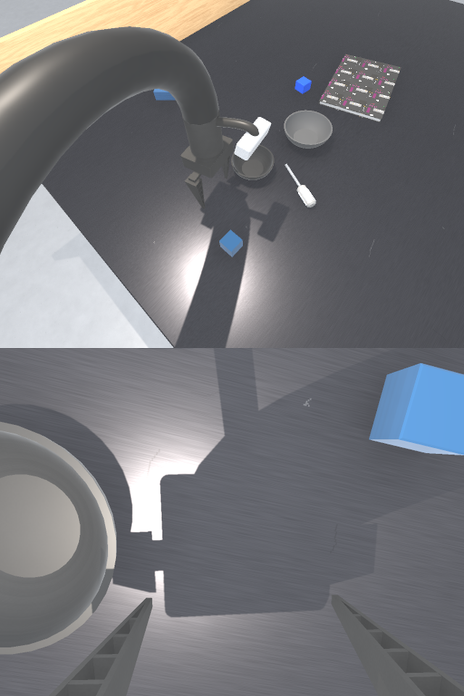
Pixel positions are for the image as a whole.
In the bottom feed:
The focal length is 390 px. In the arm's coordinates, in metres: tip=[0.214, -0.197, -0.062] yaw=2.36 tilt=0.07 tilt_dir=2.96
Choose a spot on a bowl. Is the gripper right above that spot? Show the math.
Bowl: at (49, 541)
Going straight down, the gripper lands at: (239, 589)
Gap right in the picture ≈ -0.085 m
Gap up in the picture ≈ 0.026 m
Picture right, in the arm's axes = (cos(yaw), sin(yaw)) = (cos(2.36), sin(2.36)) = (-0.710, 0.704)
Picture up, in the arm's axes = (-sin(yaw), cos(yaw)) = (-0.704, -0.710)
Move = gap right * picture right + gap up * picture up = -0.085 * (-0.710, 0.704) + 0.026 * (-0.704, -0.710) = (0.042, -0.078) m
Target = tip + move = (0.214, -0.197) + (0.042, -0.078) = (0.256, -0.275) m
Length of the move = sqrt(0.042^2 + (-0.078)^2) = 0.089 m
Lined up (within 0.02 m)? 0.089 >= 0.02, so no
